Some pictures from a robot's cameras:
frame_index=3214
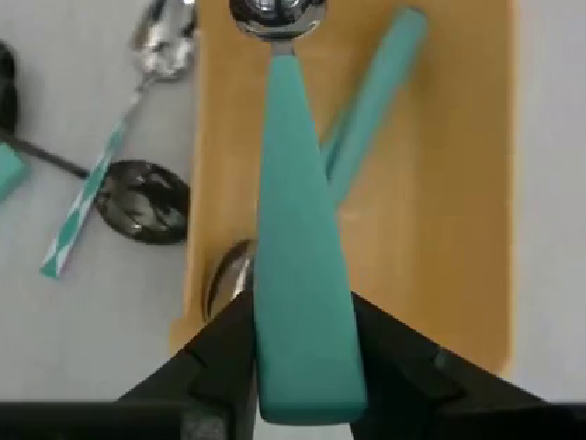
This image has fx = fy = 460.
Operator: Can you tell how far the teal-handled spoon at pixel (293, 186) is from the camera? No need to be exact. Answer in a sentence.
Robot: From the viewpoint of this photo, the teal-handled spoon at pixel (293, 186) is 107 millimetres away.
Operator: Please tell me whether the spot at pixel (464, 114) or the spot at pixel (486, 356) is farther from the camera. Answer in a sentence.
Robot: Measured from the camera, the farther of the spot at pixel (464, 114) and the spot at pixel (486, 356) is the spot at pixel (464, 114).
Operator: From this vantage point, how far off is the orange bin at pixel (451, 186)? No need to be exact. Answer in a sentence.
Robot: The estimated depth of the orange bin at pixel (451, 186) from the camera is 244 millimetres.
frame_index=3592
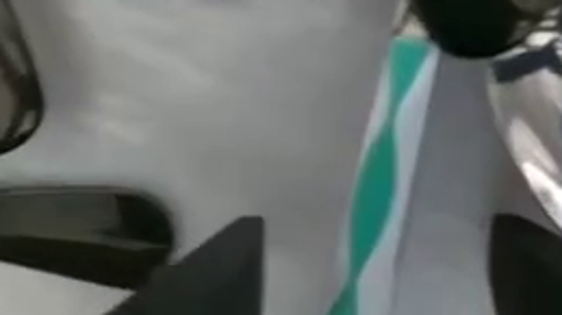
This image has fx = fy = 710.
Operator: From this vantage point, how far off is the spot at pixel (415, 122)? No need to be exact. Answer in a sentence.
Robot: The camera is separated from the spot at pixel (415, 122) by 100 millimetres.
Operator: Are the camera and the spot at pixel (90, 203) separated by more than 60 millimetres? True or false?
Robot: true
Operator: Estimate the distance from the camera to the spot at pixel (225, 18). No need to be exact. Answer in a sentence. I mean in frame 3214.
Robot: From where the picture was taken, the spot at pixel (225, 18) is about 225 millimetres away.
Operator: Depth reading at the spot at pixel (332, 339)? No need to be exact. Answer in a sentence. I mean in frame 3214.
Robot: The camera sees the spot at pixel (332, 339) at a depth of 81 millimetres.
